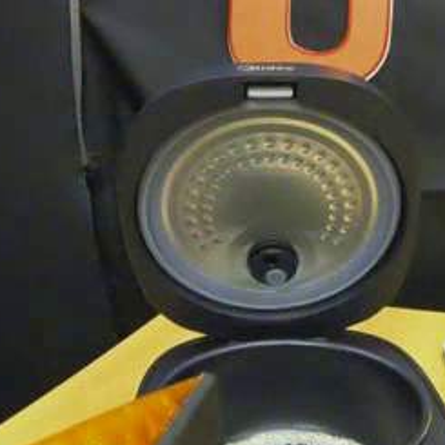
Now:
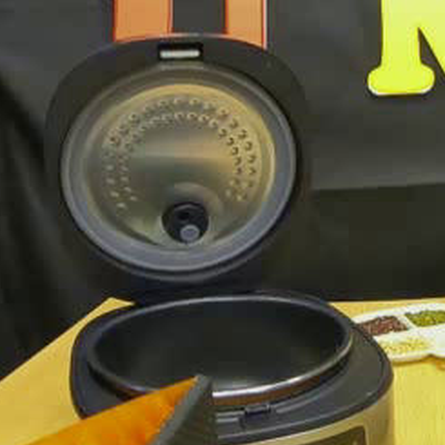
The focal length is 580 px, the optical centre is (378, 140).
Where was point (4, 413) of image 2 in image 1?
[71, 413]
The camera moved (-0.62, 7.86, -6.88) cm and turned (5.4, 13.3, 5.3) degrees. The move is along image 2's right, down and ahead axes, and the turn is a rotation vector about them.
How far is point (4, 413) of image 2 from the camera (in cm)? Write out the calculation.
Match in image 1: (71, 413)
Lens distortion: too large to triangulate
Depth by eye ≈ 42.0 cm
